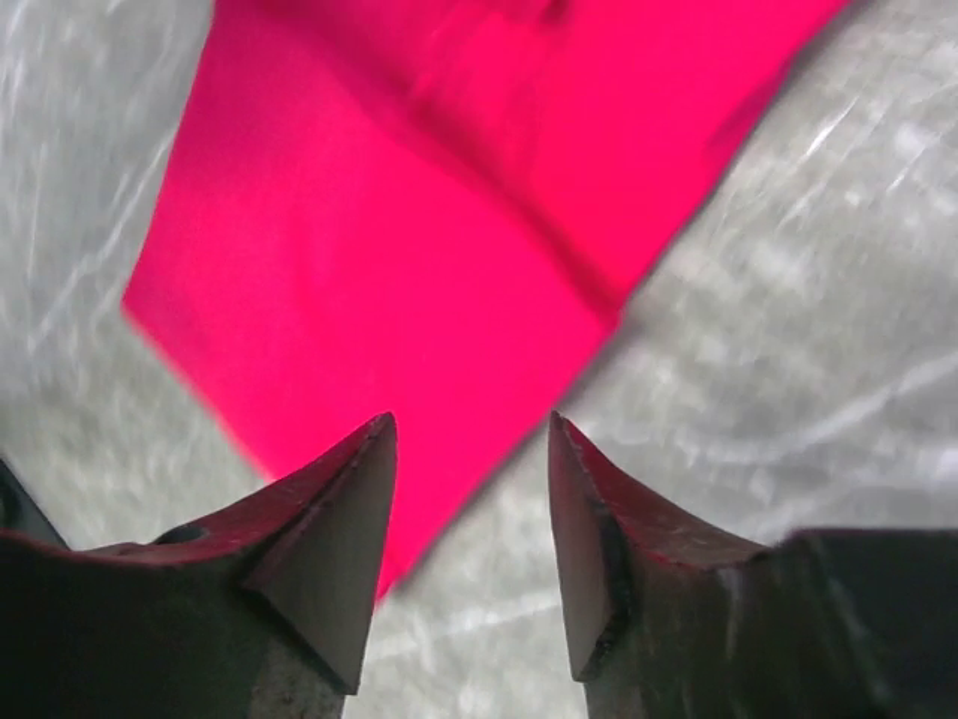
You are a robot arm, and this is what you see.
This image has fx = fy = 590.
Q1. Please say if the red cloth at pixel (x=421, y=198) is on the left or right of the tool.
A1. left

Q2. How far ahead along the tool axis is the red cloth from the TCP, in cm?
A2. 11.4 cm

